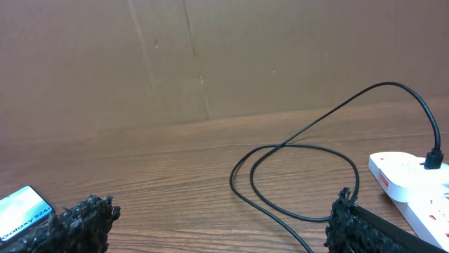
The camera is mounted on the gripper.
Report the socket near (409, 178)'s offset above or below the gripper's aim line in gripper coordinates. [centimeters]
The gripper should go 9.2 cm down.
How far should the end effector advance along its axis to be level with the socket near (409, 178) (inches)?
Estimated 5.6 in.
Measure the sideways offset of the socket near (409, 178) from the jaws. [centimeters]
21.4 cm to the right, approximately.
